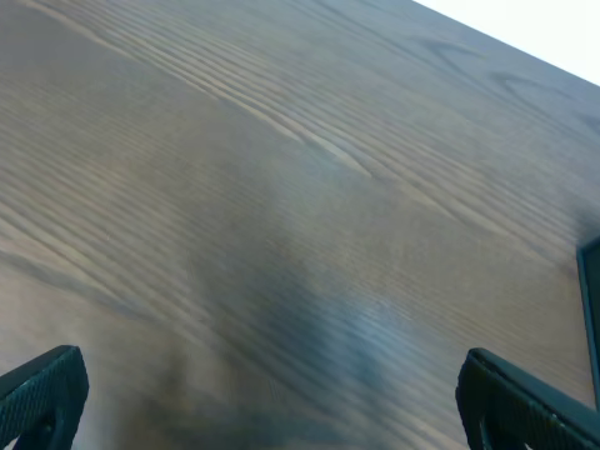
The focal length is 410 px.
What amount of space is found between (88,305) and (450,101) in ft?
1.249

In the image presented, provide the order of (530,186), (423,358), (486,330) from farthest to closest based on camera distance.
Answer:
1. (530,186)
2. (486,330)
3. (423,358)

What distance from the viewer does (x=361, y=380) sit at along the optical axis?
23.0 centimetres

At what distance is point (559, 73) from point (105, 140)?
54.8 cm

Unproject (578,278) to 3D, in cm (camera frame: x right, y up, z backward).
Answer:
(21.4, -4.1, -32.8)

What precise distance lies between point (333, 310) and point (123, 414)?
12.7 centimetres

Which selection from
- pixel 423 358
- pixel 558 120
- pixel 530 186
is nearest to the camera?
pixel 423 358

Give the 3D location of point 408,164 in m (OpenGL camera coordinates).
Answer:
(0.090, 0.051, -0.348)

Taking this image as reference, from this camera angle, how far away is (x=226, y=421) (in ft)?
0.647

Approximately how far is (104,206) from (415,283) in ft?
0.683

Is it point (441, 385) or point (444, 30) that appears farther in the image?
point (444, 30)

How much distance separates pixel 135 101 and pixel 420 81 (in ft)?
0.940

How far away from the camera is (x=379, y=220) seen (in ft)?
0.991

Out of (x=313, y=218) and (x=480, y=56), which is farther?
(x=480, y=56)

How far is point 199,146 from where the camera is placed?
293 mm

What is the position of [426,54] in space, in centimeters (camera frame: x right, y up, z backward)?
(14.2, 19.3, -47.0)

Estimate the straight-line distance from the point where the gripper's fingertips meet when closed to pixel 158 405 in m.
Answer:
0.126

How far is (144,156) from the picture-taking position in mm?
273

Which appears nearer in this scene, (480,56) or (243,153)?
(243,153)

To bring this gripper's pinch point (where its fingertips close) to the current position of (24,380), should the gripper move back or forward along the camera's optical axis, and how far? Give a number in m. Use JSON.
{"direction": "back", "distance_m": 0.024}

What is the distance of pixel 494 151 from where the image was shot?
1.296 ft

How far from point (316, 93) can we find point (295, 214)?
143 mm

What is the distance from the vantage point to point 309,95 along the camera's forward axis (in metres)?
0.364

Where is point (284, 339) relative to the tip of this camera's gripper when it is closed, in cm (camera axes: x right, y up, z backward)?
(-0.1, -3.1, -13.5)

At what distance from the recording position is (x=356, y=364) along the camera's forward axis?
0.769 feet

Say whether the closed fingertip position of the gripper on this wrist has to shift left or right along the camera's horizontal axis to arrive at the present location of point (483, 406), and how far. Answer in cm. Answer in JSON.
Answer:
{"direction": "right", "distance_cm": 4.7}

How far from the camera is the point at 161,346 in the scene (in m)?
0.207
